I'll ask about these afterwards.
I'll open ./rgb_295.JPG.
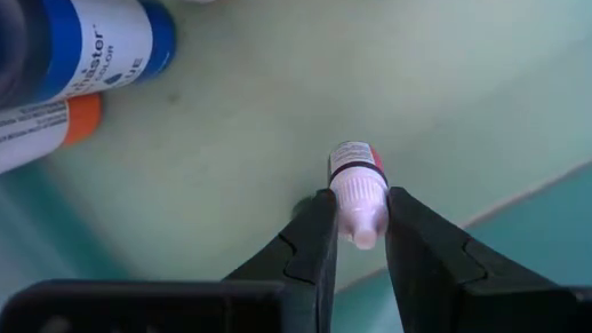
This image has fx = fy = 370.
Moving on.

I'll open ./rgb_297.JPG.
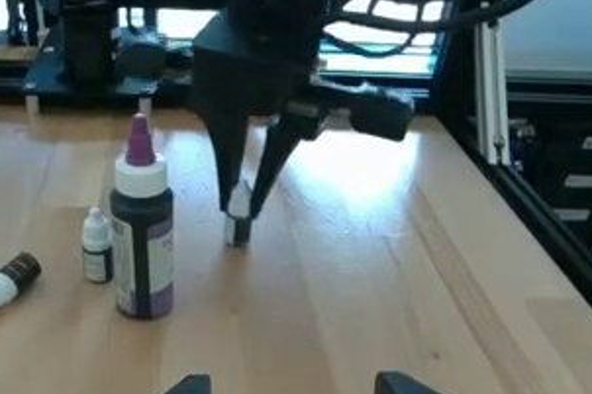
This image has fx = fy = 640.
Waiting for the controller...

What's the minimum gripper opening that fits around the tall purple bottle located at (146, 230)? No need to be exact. about 3 centimeters
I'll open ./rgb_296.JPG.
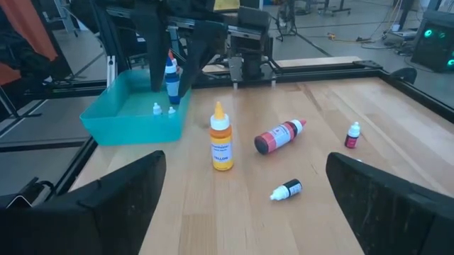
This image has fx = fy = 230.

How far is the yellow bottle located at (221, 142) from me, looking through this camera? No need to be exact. about 35 centimeters
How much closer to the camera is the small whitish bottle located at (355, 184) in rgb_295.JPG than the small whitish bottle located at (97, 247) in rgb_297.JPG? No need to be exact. 29 centimeters
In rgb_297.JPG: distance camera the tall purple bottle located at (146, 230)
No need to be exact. about 34 centimeters
